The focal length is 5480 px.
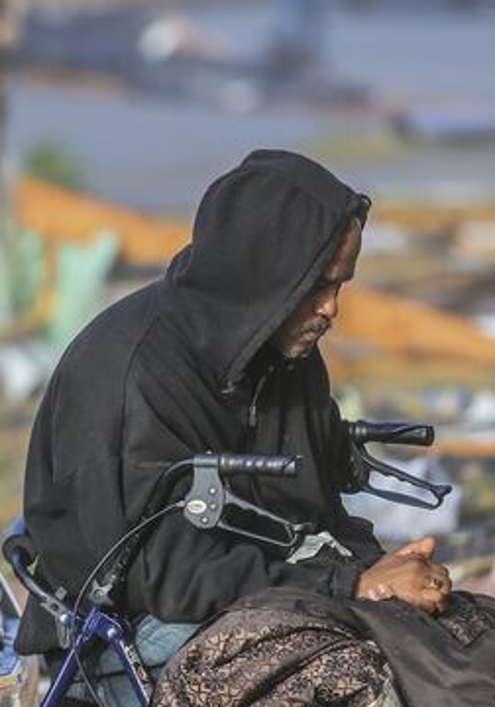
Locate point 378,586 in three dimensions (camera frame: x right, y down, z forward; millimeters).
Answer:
(237, 422, 9948)

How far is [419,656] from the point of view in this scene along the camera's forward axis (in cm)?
964

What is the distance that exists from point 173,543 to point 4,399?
15061 mm

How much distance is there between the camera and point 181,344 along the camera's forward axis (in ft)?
33.6

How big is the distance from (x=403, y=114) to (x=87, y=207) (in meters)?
8.82

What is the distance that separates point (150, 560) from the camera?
997 centimetres

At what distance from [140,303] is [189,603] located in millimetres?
749

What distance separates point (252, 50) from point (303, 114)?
524mm

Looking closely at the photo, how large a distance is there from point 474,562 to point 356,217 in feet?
16.1

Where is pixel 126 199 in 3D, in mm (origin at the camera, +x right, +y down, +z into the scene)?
(-732, -935, 33246)

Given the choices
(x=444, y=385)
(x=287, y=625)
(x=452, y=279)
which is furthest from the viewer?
(x=452, y=279)

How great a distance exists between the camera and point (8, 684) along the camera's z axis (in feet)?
36.4

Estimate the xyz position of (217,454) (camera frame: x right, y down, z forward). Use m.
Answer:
(-0.05, 0.18, 9.78)

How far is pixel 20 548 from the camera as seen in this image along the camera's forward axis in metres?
10.7

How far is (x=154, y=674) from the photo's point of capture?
33.3 feet

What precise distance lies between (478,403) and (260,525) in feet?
34.7

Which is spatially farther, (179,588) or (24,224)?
(24,224)

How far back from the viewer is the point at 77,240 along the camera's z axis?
26134 millimetres

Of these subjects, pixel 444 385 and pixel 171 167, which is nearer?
pixel 444 385

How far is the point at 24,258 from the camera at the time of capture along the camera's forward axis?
26.4 m

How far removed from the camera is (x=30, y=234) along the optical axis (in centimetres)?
2644

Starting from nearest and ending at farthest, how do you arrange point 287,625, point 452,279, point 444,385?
1. point 287,625
2. point 444,385
3. point 452,279
